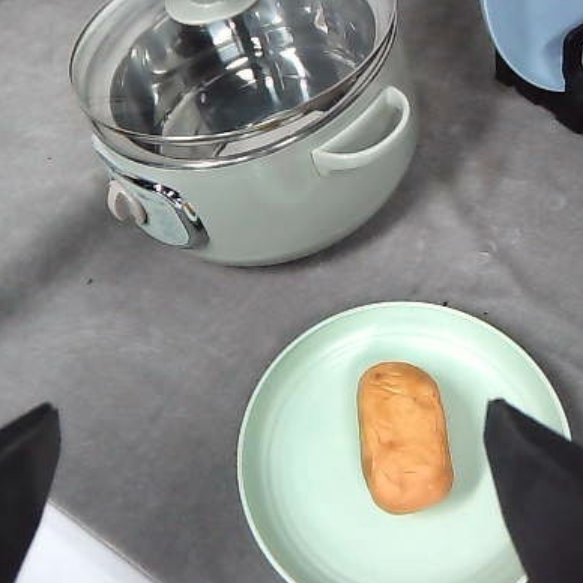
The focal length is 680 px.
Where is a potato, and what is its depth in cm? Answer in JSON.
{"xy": [404, 436], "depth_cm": 39.1}
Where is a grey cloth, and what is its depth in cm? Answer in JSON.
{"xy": [6, 250], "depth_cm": 63.4}
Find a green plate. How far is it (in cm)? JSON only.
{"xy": [298, 504], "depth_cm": 42.5}
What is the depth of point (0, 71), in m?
0.806
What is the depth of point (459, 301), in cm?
48.1
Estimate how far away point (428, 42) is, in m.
0.635
